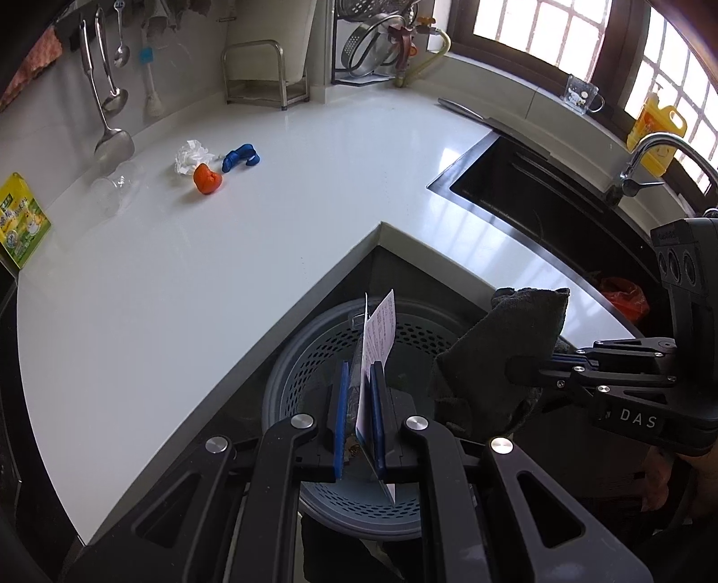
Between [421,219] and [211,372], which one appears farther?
[421,219]

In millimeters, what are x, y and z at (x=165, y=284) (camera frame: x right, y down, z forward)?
(-193, -15, 225)

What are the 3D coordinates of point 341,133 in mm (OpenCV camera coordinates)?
(-30, -279, 401)

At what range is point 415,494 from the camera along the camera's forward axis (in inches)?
11.22

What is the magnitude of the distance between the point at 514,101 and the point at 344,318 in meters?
0.70

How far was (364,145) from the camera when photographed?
1.246ft

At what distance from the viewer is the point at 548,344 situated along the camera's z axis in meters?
0.13

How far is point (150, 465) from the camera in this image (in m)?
0.14

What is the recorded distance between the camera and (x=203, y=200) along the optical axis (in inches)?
11.59

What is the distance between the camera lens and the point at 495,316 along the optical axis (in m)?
0.16

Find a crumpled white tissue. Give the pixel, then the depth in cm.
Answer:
(192, 155), 32.0 cm

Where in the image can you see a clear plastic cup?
(110, 191)

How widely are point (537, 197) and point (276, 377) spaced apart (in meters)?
0.67

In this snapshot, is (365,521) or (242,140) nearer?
(365,521)

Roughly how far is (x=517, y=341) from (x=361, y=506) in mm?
261

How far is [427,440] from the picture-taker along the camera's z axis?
0.228 ft

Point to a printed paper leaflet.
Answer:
(379, 337)

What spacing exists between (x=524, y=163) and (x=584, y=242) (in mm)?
252

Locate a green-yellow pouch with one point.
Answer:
[20, 220]

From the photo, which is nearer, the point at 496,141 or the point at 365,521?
the point at 365,521

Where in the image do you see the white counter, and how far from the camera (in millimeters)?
[180, 292], 223 millimeters

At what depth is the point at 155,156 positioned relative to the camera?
1.227 ft

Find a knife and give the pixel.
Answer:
(467, 112)
